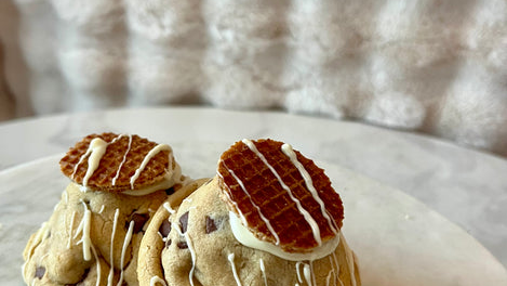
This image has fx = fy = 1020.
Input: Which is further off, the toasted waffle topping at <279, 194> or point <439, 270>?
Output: point <439, 270>
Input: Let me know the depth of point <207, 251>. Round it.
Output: 37cm
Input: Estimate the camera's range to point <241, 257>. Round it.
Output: 37cm
